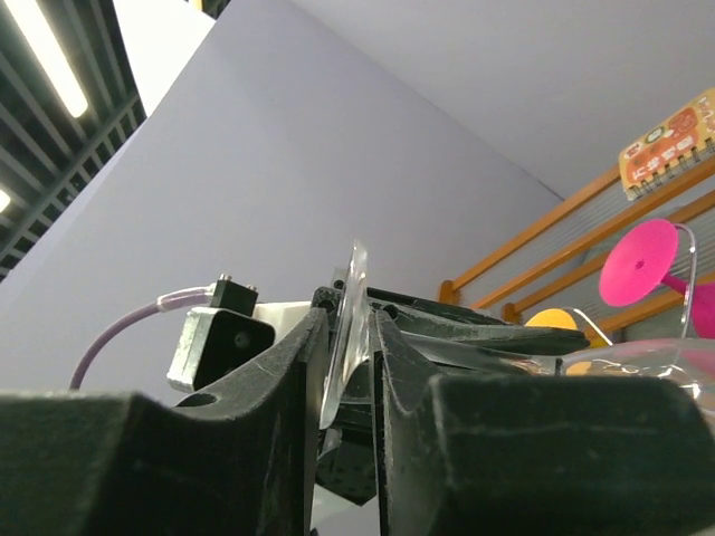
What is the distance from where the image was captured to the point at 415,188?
34.56 inches

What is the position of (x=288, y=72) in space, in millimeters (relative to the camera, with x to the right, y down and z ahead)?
(-146, -365, 828)

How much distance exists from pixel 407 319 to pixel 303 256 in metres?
0.628

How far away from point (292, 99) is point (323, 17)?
0.572 ft

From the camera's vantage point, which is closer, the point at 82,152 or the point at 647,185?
the point at 647,185

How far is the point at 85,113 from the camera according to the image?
289.5 centimetres

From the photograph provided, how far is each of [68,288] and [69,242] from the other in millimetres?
75

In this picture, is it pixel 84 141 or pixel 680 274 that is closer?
pixel 680 274

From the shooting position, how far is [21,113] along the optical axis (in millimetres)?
2393

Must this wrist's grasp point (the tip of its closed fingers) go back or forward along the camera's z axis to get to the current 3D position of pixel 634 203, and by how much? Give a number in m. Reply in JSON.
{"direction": "forward", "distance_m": 0.306}

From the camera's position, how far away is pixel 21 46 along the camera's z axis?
2.121 m

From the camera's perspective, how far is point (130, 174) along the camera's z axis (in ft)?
2.445

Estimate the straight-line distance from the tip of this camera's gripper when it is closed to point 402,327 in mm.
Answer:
48

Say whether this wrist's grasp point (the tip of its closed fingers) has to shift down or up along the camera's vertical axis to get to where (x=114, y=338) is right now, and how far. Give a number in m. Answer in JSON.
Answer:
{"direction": "down", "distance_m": 0.105}

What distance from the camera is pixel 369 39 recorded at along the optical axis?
829 millimetres

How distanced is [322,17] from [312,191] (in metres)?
0.340

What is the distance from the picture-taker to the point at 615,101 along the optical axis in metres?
0.682

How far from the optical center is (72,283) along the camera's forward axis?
70.9 cm

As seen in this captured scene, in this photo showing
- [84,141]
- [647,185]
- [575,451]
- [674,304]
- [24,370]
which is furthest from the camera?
[84,141]

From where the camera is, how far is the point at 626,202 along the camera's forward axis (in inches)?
18.50

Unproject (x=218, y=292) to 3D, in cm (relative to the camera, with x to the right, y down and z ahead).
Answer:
(-7.5, 1.4, 22.3)

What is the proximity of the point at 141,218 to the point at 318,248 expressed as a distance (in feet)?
1.009

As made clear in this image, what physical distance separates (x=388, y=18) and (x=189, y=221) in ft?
1.624

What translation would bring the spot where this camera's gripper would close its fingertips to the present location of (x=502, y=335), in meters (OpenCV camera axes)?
(0.053, 0.009, 0.012)

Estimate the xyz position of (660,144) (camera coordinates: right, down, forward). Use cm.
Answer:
(30.6, -12.5, 45.2)

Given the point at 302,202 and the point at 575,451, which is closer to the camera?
the point at 575,451

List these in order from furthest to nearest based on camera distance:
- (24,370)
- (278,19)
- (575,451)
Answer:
(278,19)
(24,370)
(575,451)
